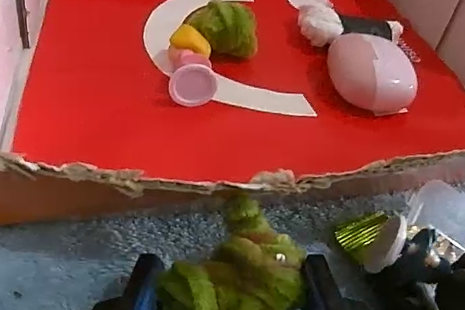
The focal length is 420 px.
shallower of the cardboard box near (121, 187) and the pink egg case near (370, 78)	The cardboard box
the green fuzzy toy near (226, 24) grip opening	0.036m
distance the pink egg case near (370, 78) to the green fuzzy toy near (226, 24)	0.075m
